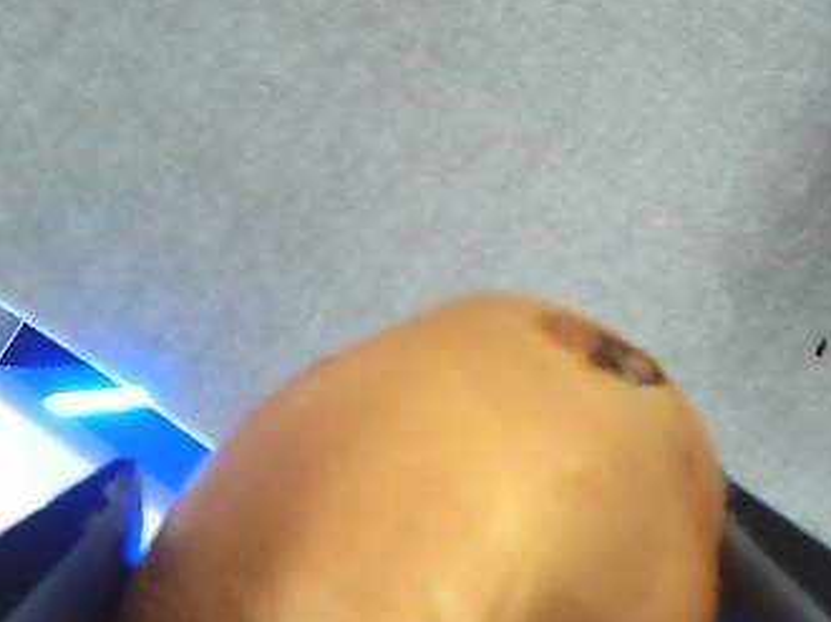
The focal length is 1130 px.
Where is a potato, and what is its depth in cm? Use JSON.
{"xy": [441, 560], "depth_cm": 9.3}
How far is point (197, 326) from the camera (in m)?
0.37
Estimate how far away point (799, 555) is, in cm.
10.8
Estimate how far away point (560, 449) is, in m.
0.10
